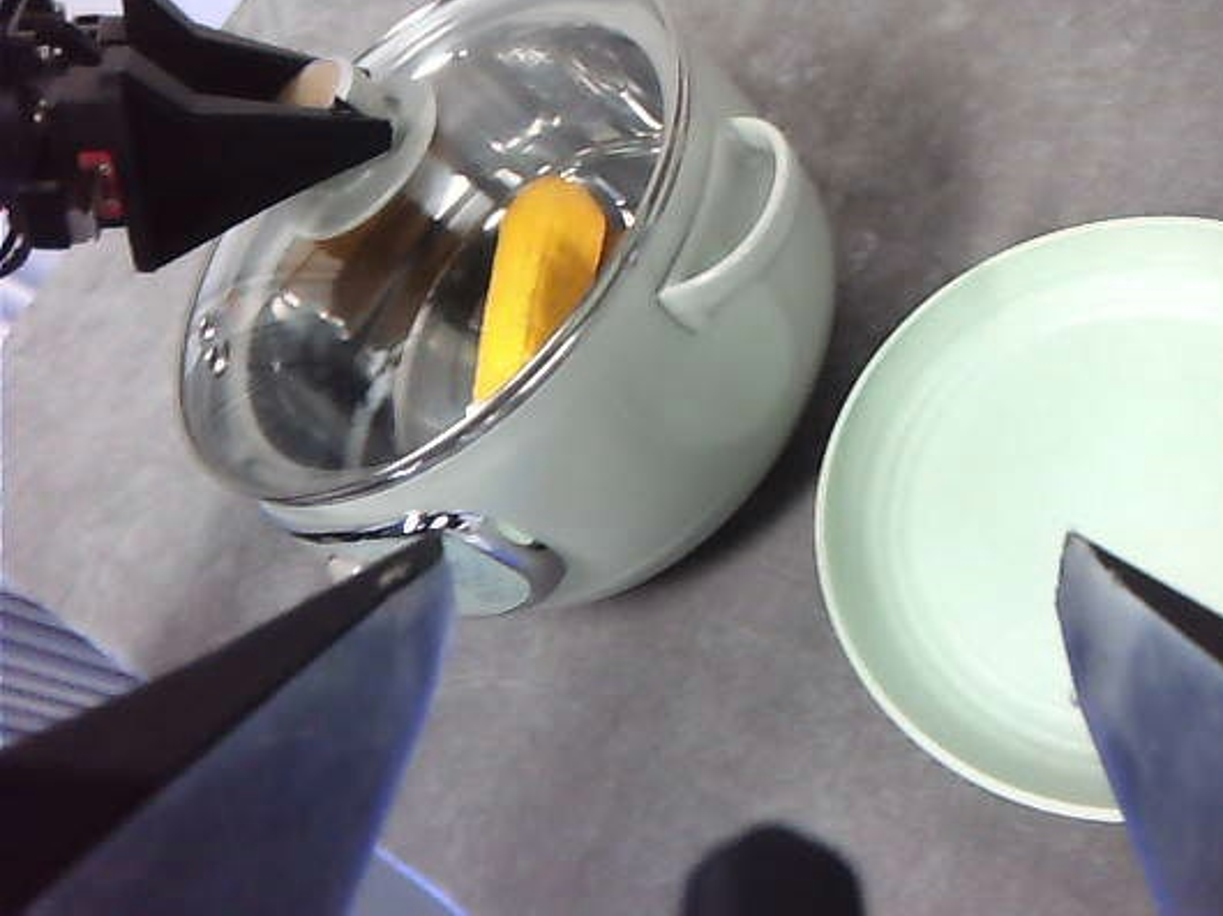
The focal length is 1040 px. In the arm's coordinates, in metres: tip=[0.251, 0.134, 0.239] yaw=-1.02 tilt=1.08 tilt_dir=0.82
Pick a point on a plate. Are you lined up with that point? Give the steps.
Plate: pixel (1152, 499)
Going straight down, the gripper lands at: (1103, 892)
Offset right in the picture ≈ 0.040 m
Offset up in the picture ≈ 0.111 m
Picture right, in the arm's axes = (cos(yaw), sin(yaw)) = (cos(-1.02), sin(-1.02)) = (0.523, -0.852)
Picture up, in the arm's axes = (-sin(yaw), cos(yaw)) = (0.852, 0.523)
Move = offset right × picture right + offset up × picture up = 0.040 × (0.523, -0.852) + 0.111 × (0.852, 0.523) = (0.115, 0.024) m
Goal = tip + move = (0.251, 0.134) + (0.115, 0.024) = (0.366, 0.158) m
Distance to move = √(0.115² + 0.024²) = 0.117 m
Lined up (within 0.02 m)? 0.117 ≥ 0.02, so no
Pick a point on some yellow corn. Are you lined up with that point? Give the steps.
Yellow corn: pixel (538, 280)
Going straight down, the gripper lands at: (1103, 892)
Offset right in the picture ≈ -0.168 m
Offset up in the picture ≈ 0.224 m
Picture right, in the arm's axes = (cos(yaw), sin(yaw)) = (cos(-1.02), sin(-1.02)) = (0.523, -0.852)
Picture up, in the arm's axes = (-sin(yaw), cos(yaw)) = (0.852, 0.523)
Move = offset right × picture right + offset up × picture up = -0.168 × (0.523, -0.852) + 0.224 × (0.852, 0.523) = (0.103, 0.260) m
Goal = tip + move = (0.251, 0.134) + (0.103, 0.260) = (0.354, 0.394) m
Distance to move = √(0.103² + 0.260²) = 0.280 m
Lined up (within 0.02 m)? 0.280 ≥ 0.02, so no
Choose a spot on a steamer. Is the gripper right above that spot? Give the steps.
Steamer: pixel (691, 388)
Going straight down, the gripper lands at: (1103, 892)
Offset right in the picture ≈ -0.093 m
Offset up in the picture ≈ 0.146 m
Picture right, in the arm's axes = (cos(yaw), sin(yaw)) = (cos(-1.02), sin(-1.02)) = (0.523, -0.852)
Picture up, in the arm's axes = (-sin(yaw), cos(yaw)) = (0.852, 0.523)
Move = offset right × picture right + offset up × picture up = -0.093 × (0.523, -0.852) + 0.146 × (0.852, 0.523) = (0.076, 0.156) m
Goal = tip + move = (0.251, 0.134) + (0.076, 0.156) = (0.327, 0.290) m
Distance to move = √(0.076² + 0.156²) = 0.174 m
Lined up (within 0.02 m)? 0.174 ≥ 0.02, so no
